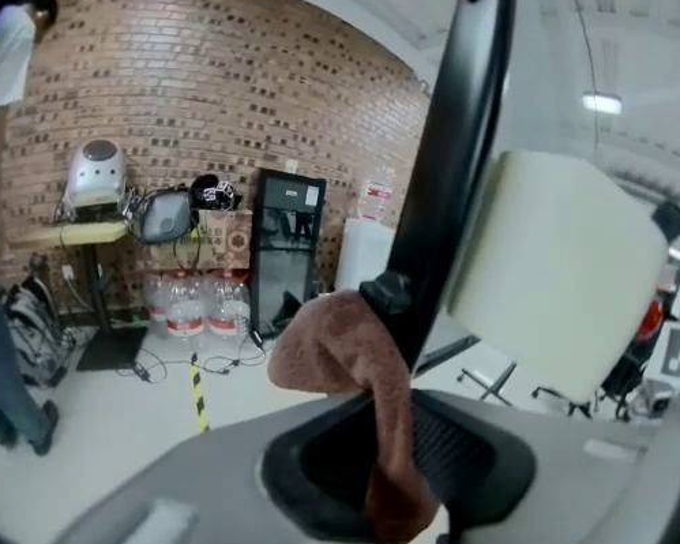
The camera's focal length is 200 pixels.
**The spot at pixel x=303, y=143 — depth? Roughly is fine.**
Roughly 131cm.

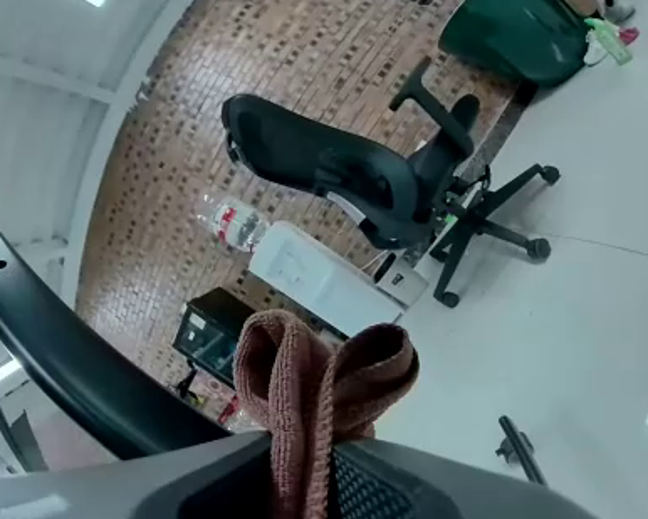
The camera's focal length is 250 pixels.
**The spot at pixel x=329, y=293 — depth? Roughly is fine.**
Roughly 121cm.

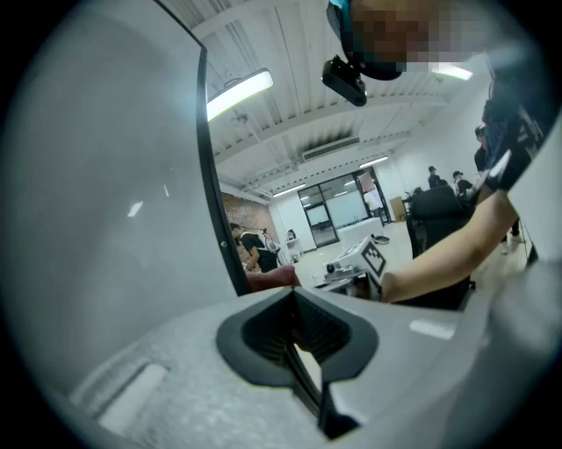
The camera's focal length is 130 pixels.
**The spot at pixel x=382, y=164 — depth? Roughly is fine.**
Roughly 326cm.

